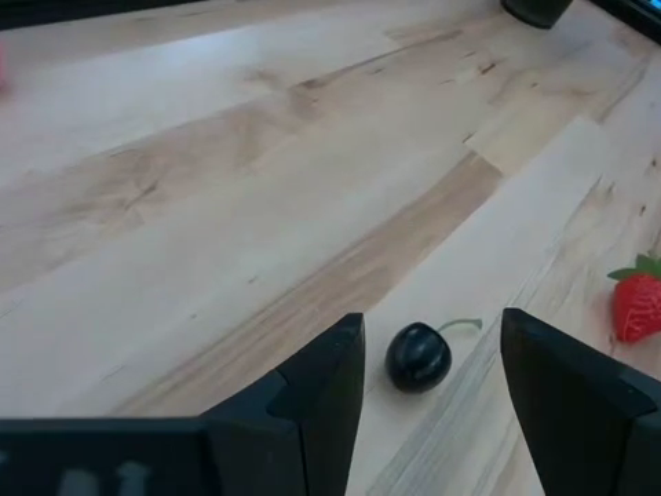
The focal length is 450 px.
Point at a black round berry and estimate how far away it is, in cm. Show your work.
Position in the image: (417, 357)
Edge pixels: (393, 383), (441, 335)
Apparent size = sqrt((441 - 393)^2 + (383 - 335)^2) = 68 px
Physical size: about 2.5 cm
Distance = focal length * physical size / apparent size = 450 * 2.5 / 68 = 16.5 cm
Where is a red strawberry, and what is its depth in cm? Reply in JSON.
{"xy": [647, 303], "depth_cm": 22.2}
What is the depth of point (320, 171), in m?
0.23
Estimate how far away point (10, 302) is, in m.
0.15
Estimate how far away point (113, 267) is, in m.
0.17
